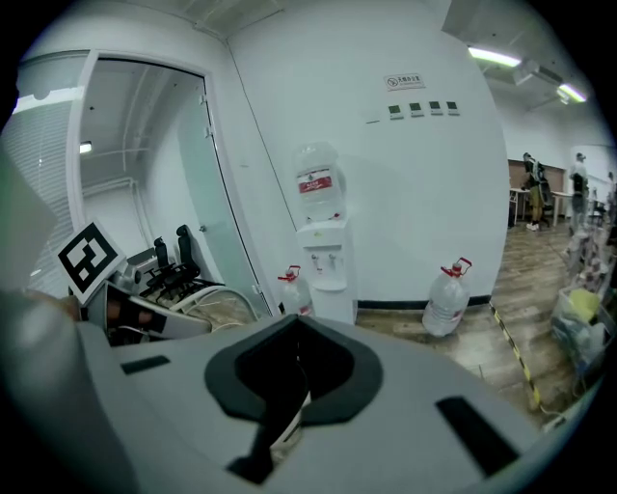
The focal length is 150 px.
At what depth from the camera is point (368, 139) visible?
71.3cm

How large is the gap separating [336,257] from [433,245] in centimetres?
66.2

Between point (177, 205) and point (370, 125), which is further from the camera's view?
point (177, 205)

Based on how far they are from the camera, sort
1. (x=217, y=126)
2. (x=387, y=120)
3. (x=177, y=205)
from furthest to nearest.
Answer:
(x=177, y=205)
(x=217, y=126)
(x=387, y=120)

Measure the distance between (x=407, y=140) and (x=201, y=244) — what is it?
2.444 meters

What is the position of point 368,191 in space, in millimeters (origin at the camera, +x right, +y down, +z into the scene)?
(405, -345, 836)

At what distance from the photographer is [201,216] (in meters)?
1.327

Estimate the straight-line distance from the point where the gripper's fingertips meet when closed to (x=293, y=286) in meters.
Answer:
0.944

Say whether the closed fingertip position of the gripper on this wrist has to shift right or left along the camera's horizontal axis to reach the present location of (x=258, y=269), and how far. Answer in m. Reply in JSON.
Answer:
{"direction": "left", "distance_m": 0.361}

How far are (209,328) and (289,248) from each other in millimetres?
1068

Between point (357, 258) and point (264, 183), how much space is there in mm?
909

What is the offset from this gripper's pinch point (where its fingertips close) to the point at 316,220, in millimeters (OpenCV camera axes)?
(81, -206, 737)

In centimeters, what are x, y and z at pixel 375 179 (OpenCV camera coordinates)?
(43.6, -40.7, 79.2)

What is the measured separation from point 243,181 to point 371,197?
36.26 inches

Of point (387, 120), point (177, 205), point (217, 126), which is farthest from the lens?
point (177, 205)

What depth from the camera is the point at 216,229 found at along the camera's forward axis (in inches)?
47.98

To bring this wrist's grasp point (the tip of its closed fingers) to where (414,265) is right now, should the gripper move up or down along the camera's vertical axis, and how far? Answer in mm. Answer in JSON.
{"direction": "down", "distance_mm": 80}

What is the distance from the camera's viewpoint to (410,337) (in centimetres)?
77.1

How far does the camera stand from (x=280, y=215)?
44.52 inches

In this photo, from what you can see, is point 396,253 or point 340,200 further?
point 396,253

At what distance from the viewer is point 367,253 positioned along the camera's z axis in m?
0.985

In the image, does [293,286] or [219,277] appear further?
[219,277]

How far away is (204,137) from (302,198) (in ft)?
3.102

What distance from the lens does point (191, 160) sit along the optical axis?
1079mm

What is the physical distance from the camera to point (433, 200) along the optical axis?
2.240ft

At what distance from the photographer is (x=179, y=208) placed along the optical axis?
175.9cm

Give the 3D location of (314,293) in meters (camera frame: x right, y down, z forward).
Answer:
(0.073, 0.321, 0.964)
